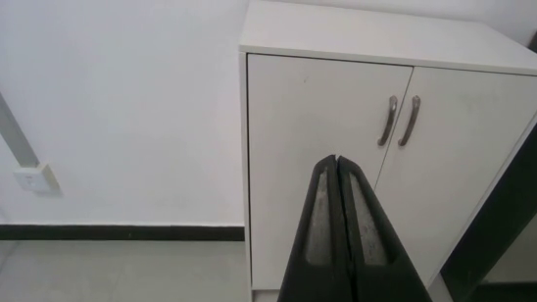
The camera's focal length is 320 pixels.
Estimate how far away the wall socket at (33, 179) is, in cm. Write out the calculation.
Real size ≈ 9.4 cm
Edges: (19, 183), (53, 176)
Apparent size = √((53 - 19)² + (183 - 176)²) = 35 px
Depth = focal length × real size / apparent size = 320 × 9.4 / 35 = 85.9 cm
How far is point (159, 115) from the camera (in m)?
0.82
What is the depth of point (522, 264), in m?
0.93
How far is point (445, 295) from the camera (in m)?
1.09
